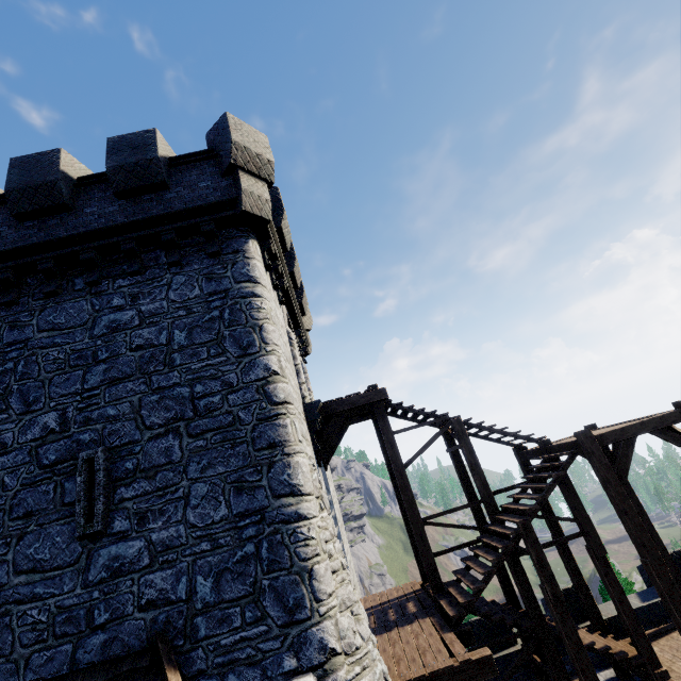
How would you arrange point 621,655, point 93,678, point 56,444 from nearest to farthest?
point 93,678, point 56,444, point 621,655

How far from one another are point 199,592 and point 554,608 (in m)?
7.86

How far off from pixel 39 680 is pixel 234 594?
3.23 m

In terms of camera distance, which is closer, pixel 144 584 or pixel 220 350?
pixel 144 584

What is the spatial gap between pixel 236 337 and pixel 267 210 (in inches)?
148

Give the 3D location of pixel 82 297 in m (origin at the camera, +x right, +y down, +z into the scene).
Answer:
(-6.32, -1.06, 8.34)

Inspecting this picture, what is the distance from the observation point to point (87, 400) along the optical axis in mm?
7297

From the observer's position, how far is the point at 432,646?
285 inches

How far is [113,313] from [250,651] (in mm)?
7417

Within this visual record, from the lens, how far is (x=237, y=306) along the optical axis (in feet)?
26.5

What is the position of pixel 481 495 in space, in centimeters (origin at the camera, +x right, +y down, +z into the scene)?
(428, 470, 1034)

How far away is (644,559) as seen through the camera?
7.89 meters

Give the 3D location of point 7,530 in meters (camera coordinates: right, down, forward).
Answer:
(-6.21, 3.55, 6.36)

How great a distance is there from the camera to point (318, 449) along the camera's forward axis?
9477mm

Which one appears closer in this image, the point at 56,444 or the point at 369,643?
the point at 369,643

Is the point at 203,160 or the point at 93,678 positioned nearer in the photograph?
the point at 93,678

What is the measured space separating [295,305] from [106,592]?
10.2 metres

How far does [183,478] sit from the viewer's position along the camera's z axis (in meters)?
6.61

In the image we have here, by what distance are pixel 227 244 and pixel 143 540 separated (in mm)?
6709

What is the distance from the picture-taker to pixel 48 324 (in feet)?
26.5

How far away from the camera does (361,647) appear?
5871mm

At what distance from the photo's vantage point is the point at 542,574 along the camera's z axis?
808 centimetres

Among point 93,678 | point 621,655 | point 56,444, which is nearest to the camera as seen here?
point 93,678
